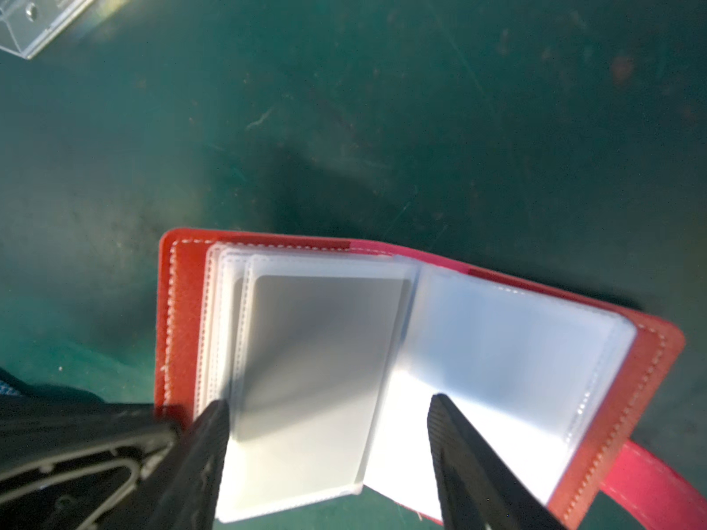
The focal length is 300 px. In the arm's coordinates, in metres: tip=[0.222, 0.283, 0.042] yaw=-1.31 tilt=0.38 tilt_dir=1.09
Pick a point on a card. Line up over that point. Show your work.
Card: at (323, 349)
Spot straight below the gripper: (334, 413)
Error right in the picture ≈ -0.004 m
Error up in the picture ≈ 0.022 m
Picture right, in the arm's axes = (cos(yaw), sin(yaw)) = (cos(-1.31), sin(-1.31)) = (0.258, -0.966)
Picture up, in the arm's axes = (-sin(yaw), cos(yaw)) = (0.966, 0.258)
Move = error right · picture right + error up · picture up = -0.004 · (0.258, -0.966) + 0.022 · (0.966, 0.258) = (0.020, 0.010) m
New position = tip + move = (0.222, 0.283) + (0.020, 0.010) = (0.242, 0.293) m
Length of the move = √(0.020² + 0.010²) = 0.022 m
Lined up before moving (within 0.02 m)? 0.022 ≥ 0.02, so no
